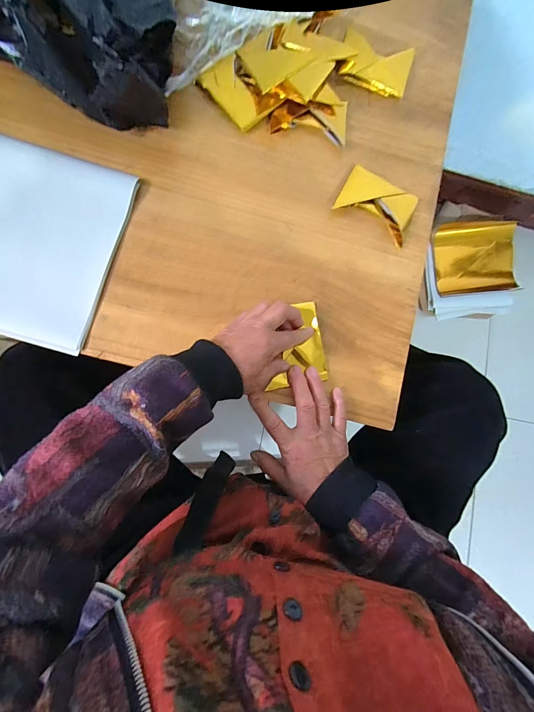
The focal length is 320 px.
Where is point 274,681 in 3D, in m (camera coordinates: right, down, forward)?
(0.004, 0.160, 0.157)

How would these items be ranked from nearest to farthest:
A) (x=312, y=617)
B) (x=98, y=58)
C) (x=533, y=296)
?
(x=312, y=617) → (x=98, y=58) → (x=533, y=296)

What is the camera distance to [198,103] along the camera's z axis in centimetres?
40.8

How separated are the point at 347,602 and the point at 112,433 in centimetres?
20.4

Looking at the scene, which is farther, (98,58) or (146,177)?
(146,177)

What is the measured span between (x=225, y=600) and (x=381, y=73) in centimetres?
60.1

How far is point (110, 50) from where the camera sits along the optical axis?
29.5cm

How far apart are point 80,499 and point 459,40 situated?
0.718m

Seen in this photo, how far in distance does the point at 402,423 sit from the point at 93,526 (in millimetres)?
393

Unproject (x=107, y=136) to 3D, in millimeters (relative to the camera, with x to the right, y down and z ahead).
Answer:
(-193, -265, 385)

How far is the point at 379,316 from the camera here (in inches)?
15.59

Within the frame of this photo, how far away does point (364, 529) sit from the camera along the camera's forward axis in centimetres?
29.8

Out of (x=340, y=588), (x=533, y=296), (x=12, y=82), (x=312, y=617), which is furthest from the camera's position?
(x=533, y=296)

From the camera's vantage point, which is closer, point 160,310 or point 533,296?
point 160,310

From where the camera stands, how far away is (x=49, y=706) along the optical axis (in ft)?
0.452

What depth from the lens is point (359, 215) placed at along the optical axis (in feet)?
1.351

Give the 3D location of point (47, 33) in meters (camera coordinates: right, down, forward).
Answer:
(-0.226, -0.332, 0.328)

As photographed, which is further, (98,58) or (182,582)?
(98,58)

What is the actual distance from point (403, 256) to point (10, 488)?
0.450 metres

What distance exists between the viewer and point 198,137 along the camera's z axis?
0.398m

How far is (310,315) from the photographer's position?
0.388 m

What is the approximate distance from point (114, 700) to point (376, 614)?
0.148 meters

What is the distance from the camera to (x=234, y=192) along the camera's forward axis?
1.302 feet
